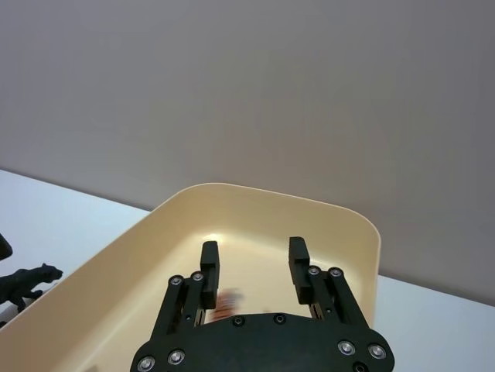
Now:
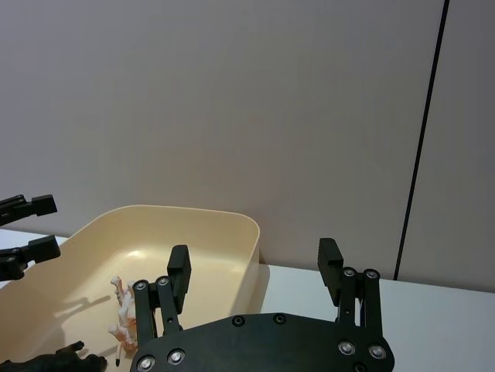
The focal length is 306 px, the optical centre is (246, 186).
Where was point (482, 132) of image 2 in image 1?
out of view
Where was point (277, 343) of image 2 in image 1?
on the gripper
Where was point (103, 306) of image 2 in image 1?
hidden
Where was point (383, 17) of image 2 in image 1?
out of view
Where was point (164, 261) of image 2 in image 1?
[245, 250]
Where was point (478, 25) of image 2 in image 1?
out of view
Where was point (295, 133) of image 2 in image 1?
[461, 111]
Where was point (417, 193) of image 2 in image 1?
out of view
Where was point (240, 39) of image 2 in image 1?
out of view
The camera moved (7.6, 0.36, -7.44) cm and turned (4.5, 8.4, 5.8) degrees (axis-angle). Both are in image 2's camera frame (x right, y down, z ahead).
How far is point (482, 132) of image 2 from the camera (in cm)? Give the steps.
In image 1: out of view, so can't triangulate
Estimated depth ≈ 29.7 cm
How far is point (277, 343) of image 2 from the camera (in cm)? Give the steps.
In image 1: it moves with the camera, so can't triangulate
Estimated depth ≈ 10.6 cm
